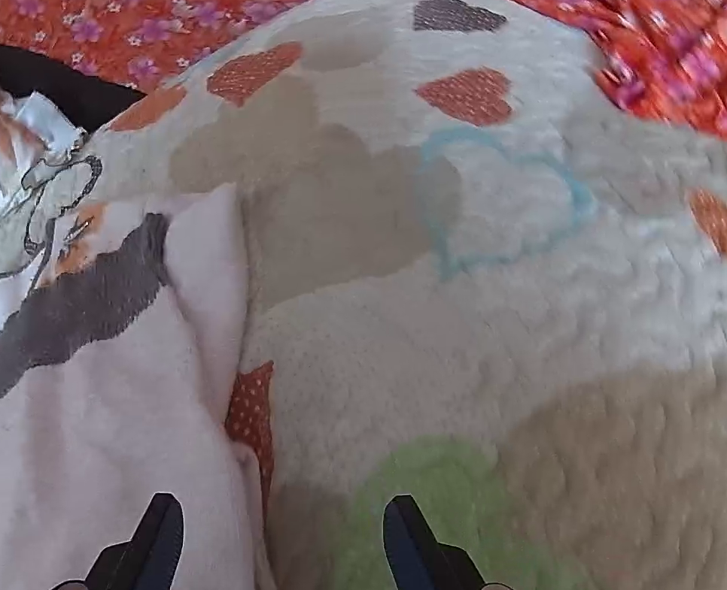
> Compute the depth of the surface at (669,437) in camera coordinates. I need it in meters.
0.133m
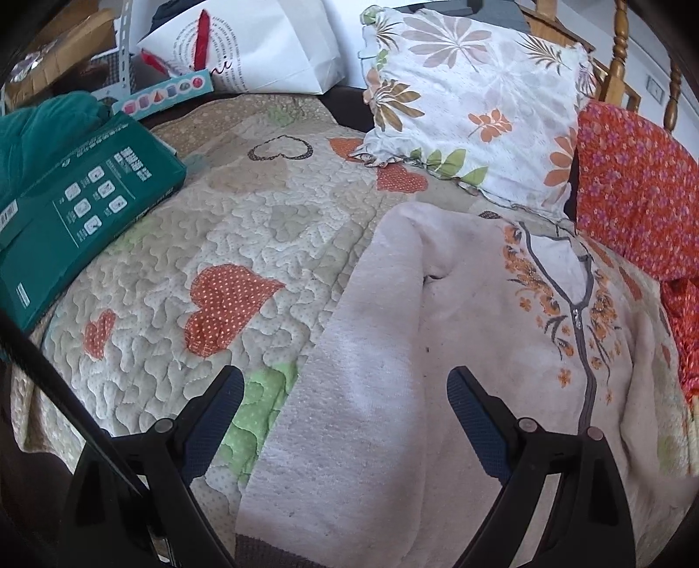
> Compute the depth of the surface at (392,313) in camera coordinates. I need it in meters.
0.206m
